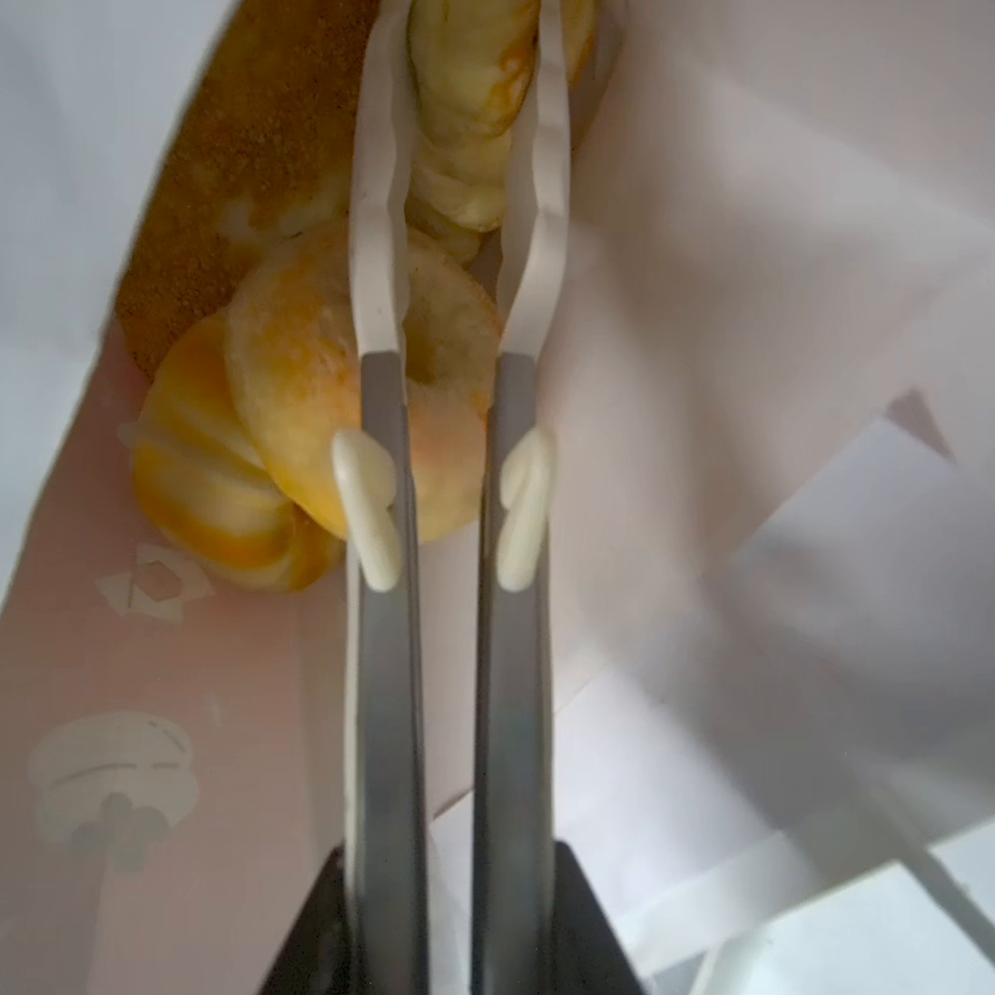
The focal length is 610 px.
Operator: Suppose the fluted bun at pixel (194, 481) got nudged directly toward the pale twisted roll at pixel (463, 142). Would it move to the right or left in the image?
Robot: right
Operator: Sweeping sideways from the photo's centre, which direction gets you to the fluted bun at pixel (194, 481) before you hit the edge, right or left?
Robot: left
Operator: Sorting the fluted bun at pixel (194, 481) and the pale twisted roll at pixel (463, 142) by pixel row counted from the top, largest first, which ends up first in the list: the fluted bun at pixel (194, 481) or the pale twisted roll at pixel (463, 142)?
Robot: the fluted bun
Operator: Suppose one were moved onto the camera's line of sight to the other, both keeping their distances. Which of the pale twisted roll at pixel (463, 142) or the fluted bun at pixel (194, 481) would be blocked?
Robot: the fluted bun
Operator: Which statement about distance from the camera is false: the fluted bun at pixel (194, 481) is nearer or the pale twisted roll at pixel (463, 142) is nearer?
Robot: the fluted bun is nearer
